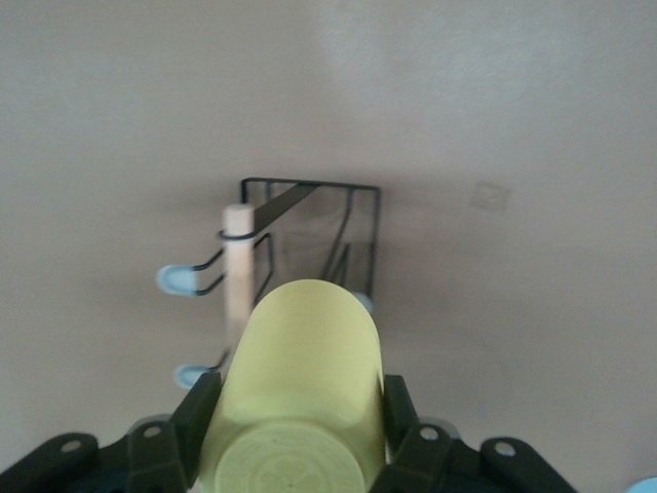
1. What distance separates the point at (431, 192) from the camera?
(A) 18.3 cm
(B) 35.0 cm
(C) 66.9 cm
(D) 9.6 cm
B
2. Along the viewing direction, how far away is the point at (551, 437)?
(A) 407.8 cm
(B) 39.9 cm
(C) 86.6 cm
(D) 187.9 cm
B
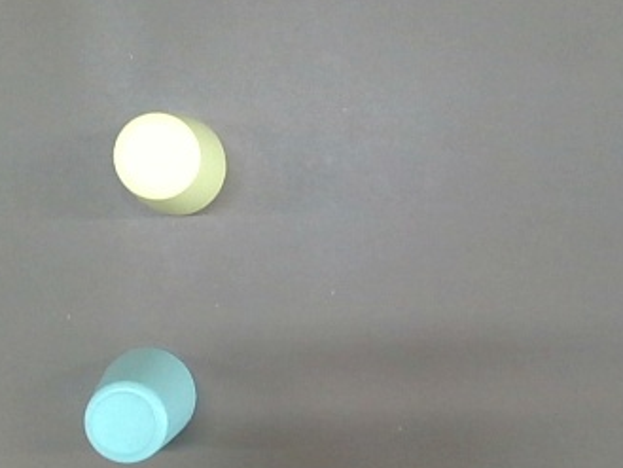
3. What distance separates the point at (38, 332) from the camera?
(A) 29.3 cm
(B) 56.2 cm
B
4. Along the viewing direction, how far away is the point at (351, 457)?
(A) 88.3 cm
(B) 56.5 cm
B
